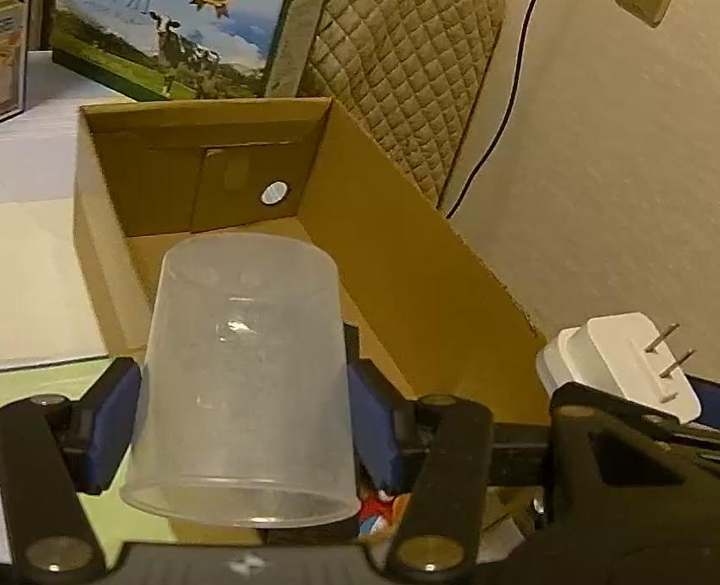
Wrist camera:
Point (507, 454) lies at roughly 102 millimeters from the camera.
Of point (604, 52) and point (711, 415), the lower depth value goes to point (711, 415).
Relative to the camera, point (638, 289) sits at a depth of 837 millimeters.
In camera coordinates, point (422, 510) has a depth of 75 millimeters.
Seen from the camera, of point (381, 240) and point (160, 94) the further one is point (160, 94).
